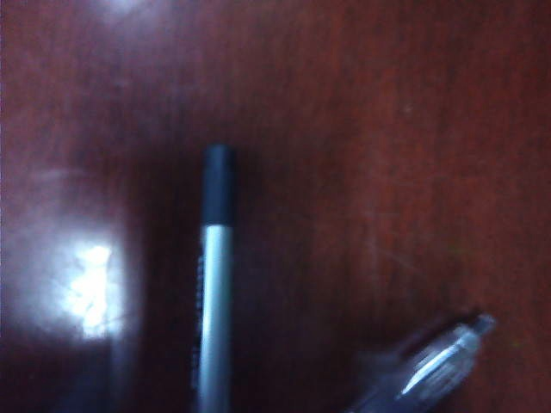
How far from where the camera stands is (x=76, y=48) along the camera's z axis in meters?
0.10

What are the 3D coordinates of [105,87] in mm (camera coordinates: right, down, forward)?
(-48, -32, 106)

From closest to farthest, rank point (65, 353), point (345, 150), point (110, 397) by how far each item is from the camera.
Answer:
point (110, 397)
point (65, 353)
point (345, 150)

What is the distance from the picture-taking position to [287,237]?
0.380 feet

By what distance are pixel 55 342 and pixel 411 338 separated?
0.334ft

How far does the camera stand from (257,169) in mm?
115

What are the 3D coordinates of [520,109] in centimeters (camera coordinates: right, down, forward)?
(8.4, -3.5, 13.9)

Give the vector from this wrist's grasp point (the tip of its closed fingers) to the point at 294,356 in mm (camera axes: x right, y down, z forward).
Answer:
(13, 6, 20)

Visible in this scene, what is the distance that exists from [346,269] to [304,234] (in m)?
0.02

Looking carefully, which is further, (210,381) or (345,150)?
(345,150)

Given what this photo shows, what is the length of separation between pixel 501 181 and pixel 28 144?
0.14m

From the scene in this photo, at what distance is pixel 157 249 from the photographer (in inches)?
4.20

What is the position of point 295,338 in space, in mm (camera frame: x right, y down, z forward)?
(4, 39, 115)

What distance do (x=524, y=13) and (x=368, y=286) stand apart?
0.12 m

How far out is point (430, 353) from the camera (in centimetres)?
12.2

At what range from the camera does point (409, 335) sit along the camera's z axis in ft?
0.41

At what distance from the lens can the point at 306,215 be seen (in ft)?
0.39

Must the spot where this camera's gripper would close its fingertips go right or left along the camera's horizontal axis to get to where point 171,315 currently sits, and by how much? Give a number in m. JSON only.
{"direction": "left", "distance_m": 0.021}

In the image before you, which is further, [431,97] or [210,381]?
[431,97]

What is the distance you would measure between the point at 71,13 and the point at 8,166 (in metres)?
0.04

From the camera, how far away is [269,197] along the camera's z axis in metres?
0.12

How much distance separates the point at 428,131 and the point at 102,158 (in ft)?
0.33

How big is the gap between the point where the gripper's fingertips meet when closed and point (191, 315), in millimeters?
22

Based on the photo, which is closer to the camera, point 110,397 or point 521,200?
point 110,397

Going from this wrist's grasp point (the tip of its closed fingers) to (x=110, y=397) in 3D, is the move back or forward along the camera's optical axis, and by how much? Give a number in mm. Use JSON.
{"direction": "back", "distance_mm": 18}

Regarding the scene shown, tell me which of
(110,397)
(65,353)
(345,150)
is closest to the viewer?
(110,397)

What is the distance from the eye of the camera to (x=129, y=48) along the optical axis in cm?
10.8
